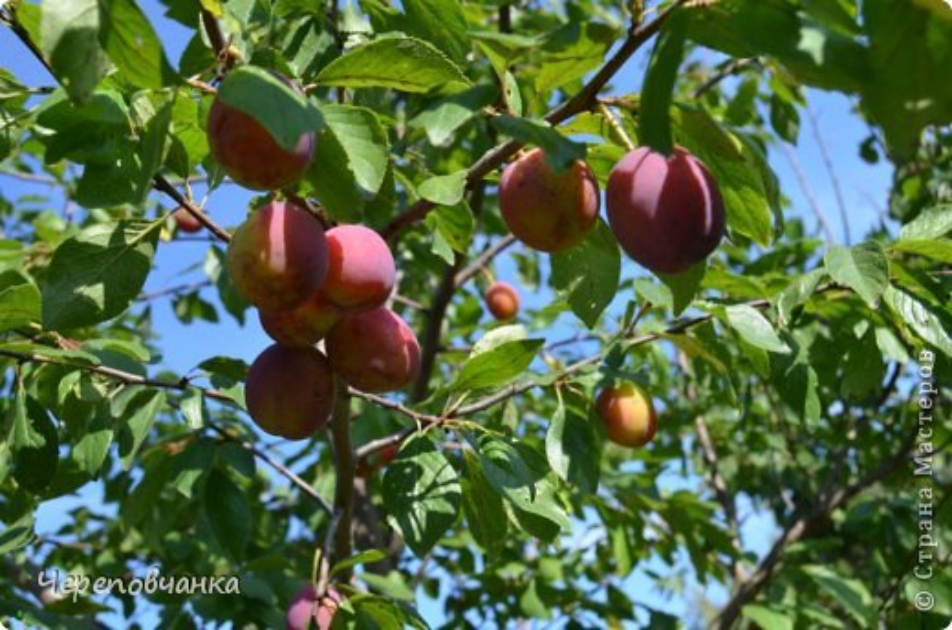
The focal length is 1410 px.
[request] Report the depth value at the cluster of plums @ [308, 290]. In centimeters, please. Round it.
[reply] I'd estimate 47 centimeters.
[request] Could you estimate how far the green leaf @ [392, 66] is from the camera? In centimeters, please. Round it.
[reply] It's about 47 centimeters away.
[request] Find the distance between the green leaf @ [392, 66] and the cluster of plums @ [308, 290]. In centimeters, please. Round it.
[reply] Around 8 centimeters, point to point.
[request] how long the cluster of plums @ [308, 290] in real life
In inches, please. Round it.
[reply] It's 5 inches long.
